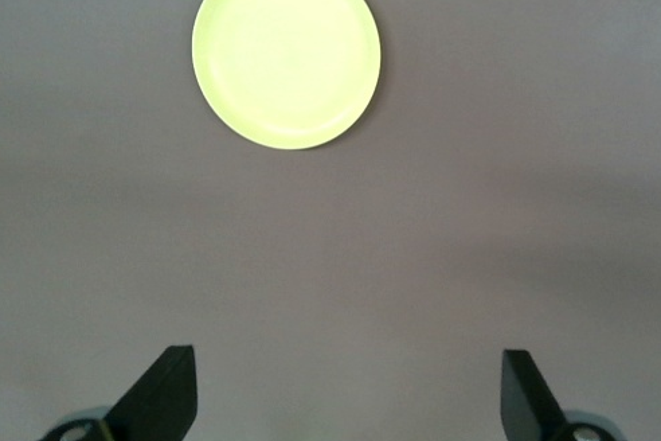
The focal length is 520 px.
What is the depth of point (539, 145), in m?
0.519
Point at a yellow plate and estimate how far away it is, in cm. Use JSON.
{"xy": [285, 39], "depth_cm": 50.6}
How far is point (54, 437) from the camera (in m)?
0.103
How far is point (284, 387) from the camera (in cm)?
60.1
